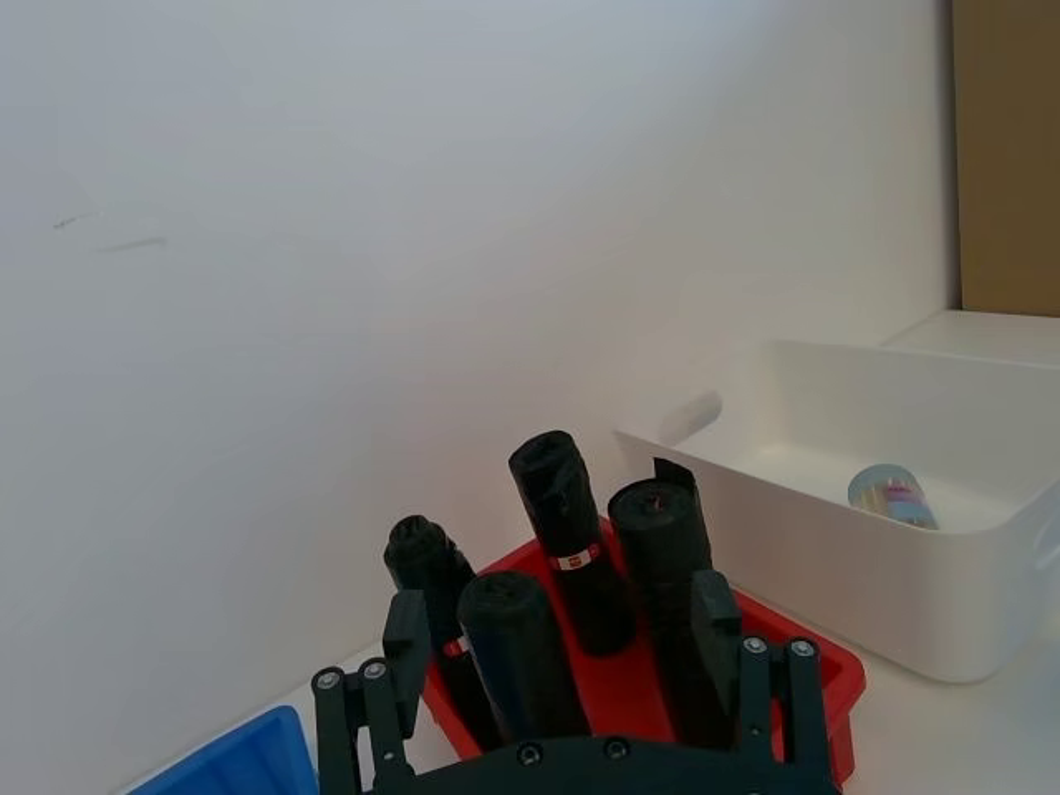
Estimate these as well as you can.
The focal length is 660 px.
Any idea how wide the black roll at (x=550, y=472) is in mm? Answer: Maybe 39 mm.
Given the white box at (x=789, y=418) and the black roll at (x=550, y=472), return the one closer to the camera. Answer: The black roll is closest.
